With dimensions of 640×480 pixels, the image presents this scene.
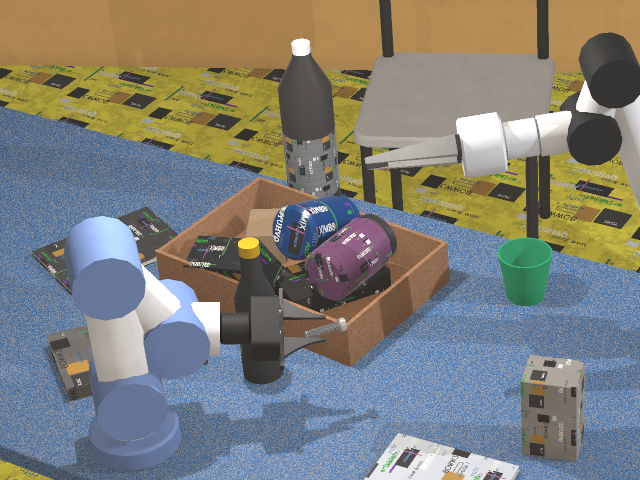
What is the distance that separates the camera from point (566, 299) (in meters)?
2.817

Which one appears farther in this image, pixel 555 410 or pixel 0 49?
pixel 0 49

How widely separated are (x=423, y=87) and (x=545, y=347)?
171.4cm

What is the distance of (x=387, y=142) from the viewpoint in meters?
4.171

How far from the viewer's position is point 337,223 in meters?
2.842

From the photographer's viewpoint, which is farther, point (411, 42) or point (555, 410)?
point (411, 42)

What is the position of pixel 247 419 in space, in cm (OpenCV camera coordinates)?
(-10.5, 25.9, 263.2)

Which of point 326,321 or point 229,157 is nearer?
point 326,321

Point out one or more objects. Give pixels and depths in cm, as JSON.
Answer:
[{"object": "bolt", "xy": [335, 325], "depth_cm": 256.7}, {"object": "bottle", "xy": [308, 125], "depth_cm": 295.8}]

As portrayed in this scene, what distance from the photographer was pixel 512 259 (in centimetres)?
283.2

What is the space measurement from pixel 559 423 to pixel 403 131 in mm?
1788

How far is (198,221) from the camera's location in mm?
2945

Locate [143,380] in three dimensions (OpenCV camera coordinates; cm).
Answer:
(-24.2, 19.2, 249.8)

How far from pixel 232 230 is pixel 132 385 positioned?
58.6cm

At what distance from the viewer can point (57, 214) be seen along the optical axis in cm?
313.8

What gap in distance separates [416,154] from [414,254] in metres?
0.473

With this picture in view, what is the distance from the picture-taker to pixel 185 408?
2.664m

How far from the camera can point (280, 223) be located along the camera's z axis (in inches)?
111.46
